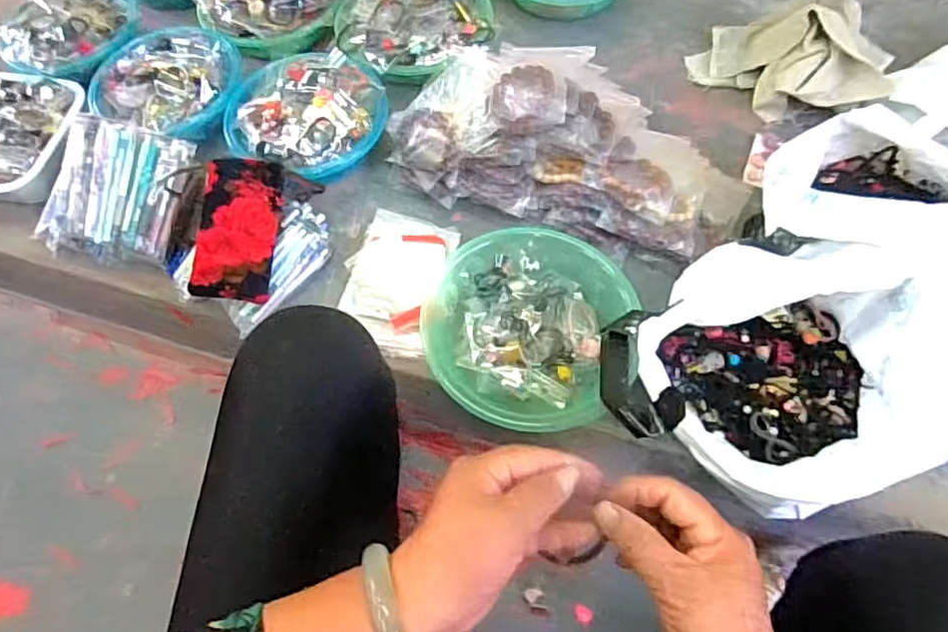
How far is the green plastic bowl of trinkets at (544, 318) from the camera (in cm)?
71.2
